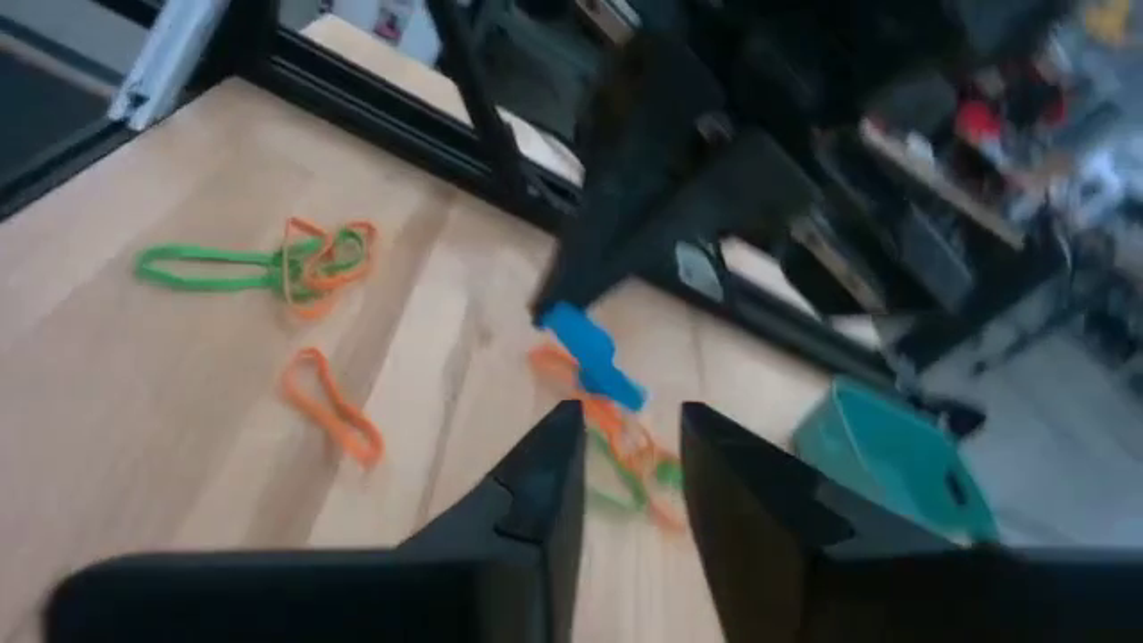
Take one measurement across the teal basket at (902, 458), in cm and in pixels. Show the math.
Physical size ≈ 16.4 cm
Opposite edges: (811, 411), (988, 507)
Size in pixels = √((988 - 811)² + (507 - 411)²) = 201 px
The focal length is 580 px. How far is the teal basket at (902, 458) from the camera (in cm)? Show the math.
Depth = focal length × physical size / size in pixels = 580 × 16.4 / 201 = 47.3 cm
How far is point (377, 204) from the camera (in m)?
0.42
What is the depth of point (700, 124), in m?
0.16
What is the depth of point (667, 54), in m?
0.15
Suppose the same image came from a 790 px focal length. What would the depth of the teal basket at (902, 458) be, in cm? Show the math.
Depth = focal length × physical size / size in pixels = 790 × 16.4 / 201 = 64.5 cm
